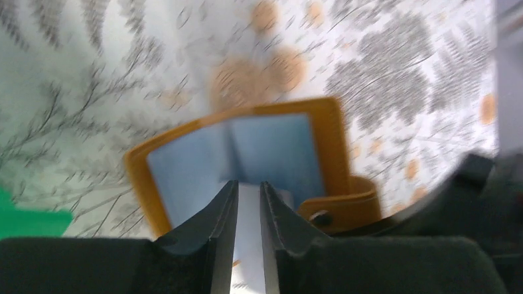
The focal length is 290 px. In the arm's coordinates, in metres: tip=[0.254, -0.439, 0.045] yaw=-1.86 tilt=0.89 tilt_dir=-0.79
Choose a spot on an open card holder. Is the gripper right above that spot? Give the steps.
Open card holder: at (190, 160)
Where the gripper would land: (227, 176)
Offset right in the image: about -0.022 m
Offset up in the image: about 0.012 m
Image right, in the arm's axes = (cos(yaw), sin(yaw)) = (cos(-1.86), sin(-1.86)) = (-0.285, -0.958)
Image up, in the arm's axes = (-sin(yaw), cos(yaw)) = (0.958, -0.285)
Move = offset right * image right + offset up * image up = -0.022 * (-0.285, -0.958) + 0.012 * (0.958, -0.285) = (0.018, 0.018) m
Goal = tip + move = (0.254, -0.439) + (0.018, 0.018) = (0.272, -0.421) m
Length of the move = sqrt(0.018^2 + 0.018^2) = 0.025 m
Lined up (within 0.02 m)? 0.025 >= 0.02, so no
